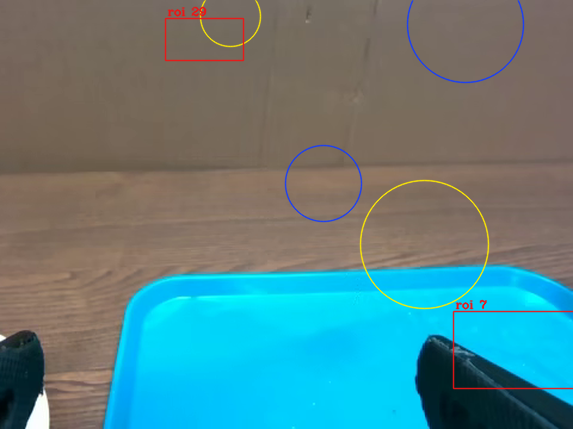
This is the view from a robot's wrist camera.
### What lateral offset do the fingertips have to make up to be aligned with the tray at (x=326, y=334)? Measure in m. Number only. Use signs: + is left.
-0.080

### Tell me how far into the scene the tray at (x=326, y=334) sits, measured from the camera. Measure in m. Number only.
0.322

